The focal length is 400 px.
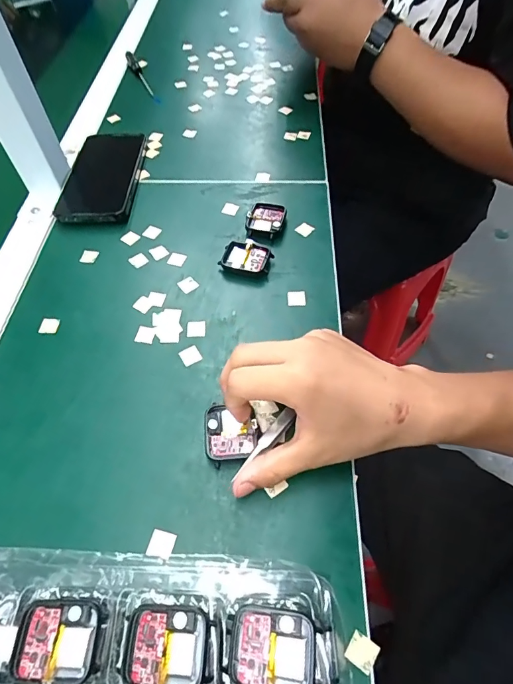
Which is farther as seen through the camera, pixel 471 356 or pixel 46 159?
pixel 471 356

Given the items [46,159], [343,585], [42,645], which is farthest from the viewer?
[46,159]

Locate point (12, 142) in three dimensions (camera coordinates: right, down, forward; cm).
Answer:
(-24.7, -20.1, 40.4)

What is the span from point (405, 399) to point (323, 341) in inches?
2.57

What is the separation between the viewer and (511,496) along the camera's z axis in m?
0.448

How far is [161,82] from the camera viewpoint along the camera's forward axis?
0.600 meters

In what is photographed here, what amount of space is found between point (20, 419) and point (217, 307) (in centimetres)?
18.4

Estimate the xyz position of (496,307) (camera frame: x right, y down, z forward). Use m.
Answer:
(0.806, -0.115, 1.362)

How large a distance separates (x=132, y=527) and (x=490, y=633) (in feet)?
1.036

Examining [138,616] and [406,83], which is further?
[406,83]

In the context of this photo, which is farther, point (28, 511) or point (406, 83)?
point (406, 83)

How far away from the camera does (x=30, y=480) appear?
0.909 feet

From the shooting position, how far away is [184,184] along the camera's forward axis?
1.515ft

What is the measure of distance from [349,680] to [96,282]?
0.361m

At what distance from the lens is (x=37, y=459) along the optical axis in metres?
0.286

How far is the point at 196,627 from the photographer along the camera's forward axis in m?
0.206

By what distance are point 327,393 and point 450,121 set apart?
427 mm

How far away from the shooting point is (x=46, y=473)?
279 millimetres

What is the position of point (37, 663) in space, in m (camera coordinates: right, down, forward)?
(-0.114, 0.167, 0.199)

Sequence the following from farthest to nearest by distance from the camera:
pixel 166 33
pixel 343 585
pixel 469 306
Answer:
1. pixel 469 306
2. pixel 166 33
3. pixel 343 585

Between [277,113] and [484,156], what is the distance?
26.9 cm

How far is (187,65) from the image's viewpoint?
2.083 ft

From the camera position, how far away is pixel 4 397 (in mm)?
314
